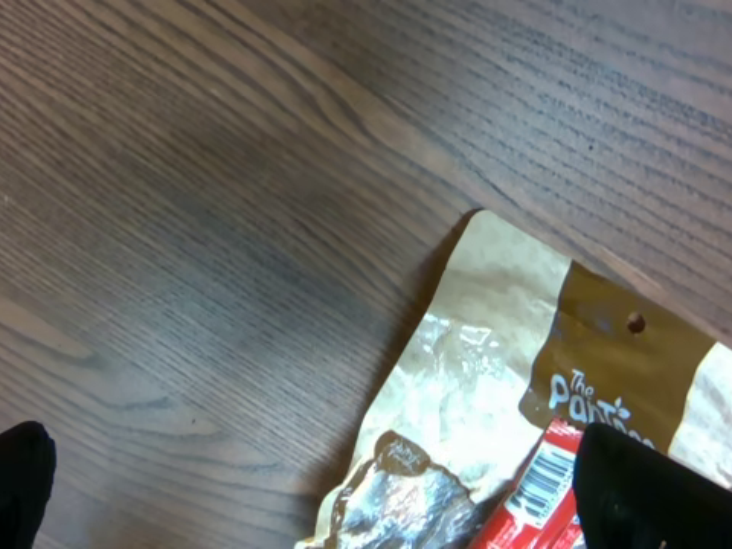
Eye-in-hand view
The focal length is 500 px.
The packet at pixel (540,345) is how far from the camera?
about 186mm
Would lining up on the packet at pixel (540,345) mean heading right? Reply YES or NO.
YES
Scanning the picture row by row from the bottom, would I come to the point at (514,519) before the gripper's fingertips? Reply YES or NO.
YES
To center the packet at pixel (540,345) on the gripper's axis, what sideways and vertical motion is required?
right: 89mm; down: 33mm
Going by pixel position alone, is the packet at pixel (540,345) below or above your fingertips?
above
